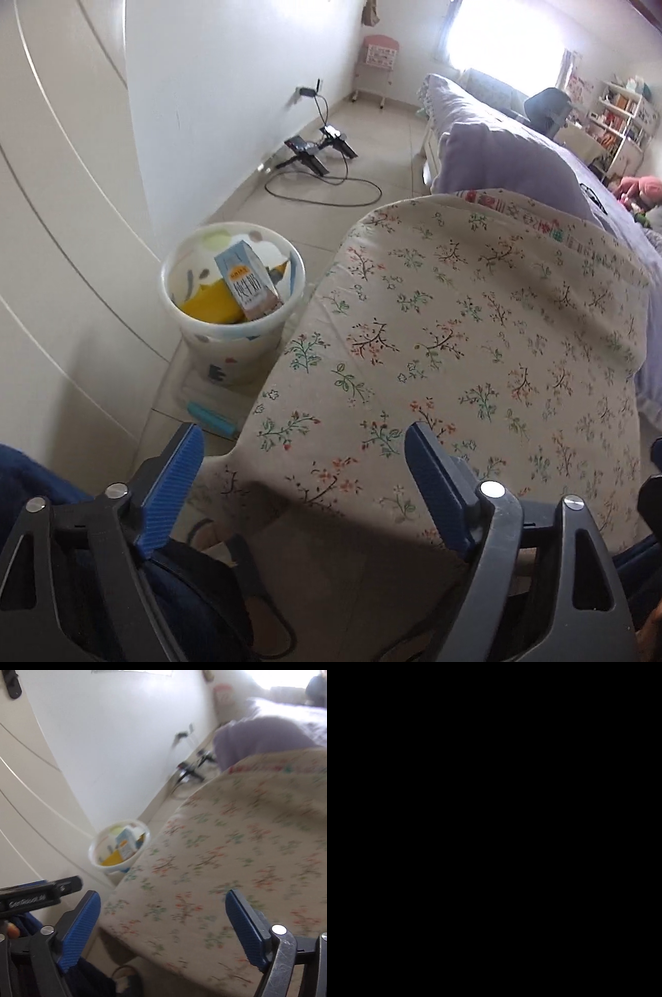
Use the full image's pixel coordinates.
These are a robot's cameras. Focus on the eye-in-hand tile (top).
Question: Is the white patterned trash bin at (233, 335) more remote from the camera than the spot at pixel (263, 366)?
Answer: no

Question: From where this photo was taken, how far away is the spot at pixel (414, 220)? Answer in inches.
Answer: 18.4 inches

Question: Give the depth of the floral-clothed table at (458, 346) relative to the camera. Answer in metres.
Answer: 0.353 metres

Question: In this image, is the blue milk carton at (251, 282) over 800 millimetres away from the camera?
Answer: no

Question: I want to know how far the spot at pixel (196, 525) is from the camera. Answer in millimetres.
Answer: 438 millimetres

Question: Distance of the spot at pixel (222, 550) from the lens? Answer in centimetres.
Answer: 39.2 centimetres

